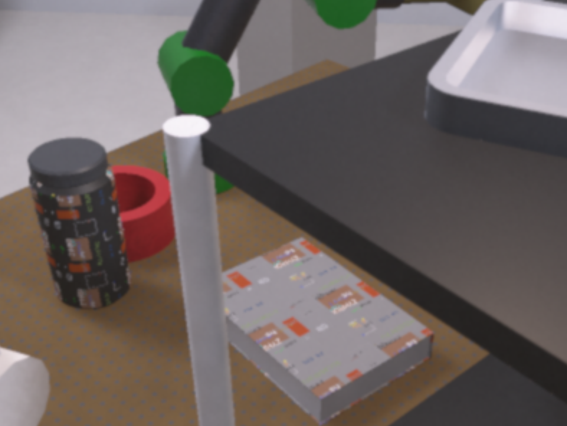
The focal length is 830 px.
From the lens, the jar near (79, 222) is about 0.711 meters away.
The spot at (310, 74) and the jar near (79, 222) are 0.564 meters apart.
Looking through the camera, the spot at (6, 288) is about 0.797 meters away.
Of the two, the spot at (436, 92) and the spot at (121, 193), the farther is the spot at (121, 193).
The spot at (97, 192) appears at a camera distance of 0.706 meters.
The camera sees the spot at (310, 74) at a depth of 1.196 meters.
